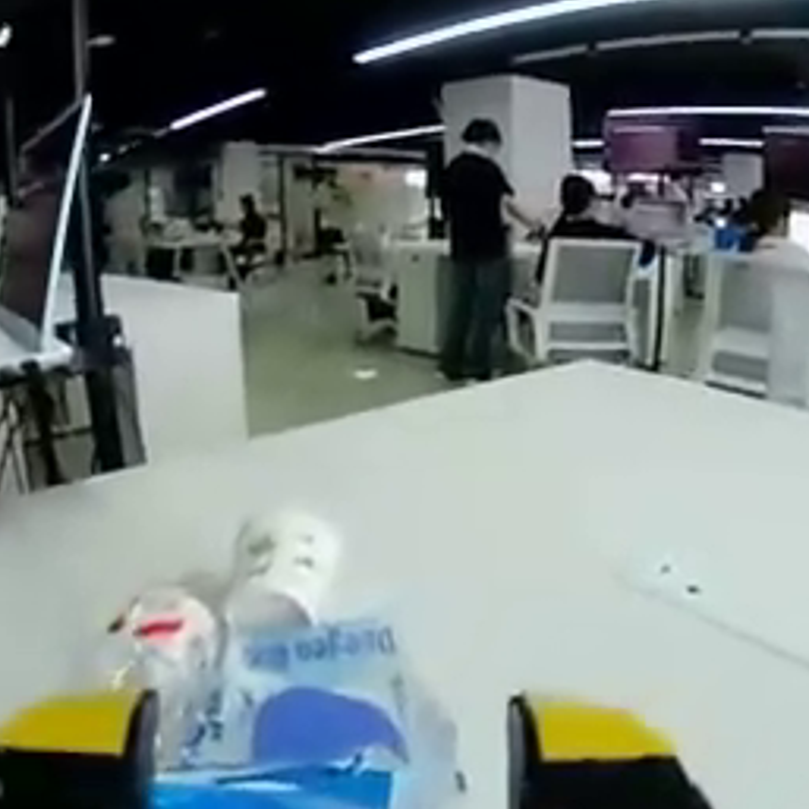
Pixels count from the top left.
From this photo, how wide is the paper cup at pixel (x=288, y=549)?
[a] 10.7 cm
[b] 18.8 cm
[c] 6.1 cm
[c] 6.1 cm
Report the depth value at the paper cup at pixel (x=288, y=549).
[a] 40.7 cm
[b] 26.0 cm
[a] 40.7 cm
